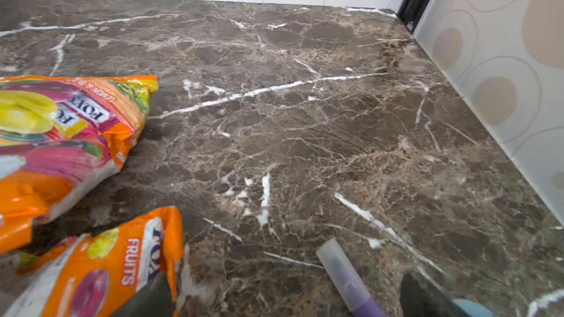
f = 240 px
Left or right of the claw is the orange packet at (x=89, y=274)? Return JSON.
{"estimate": "left"}
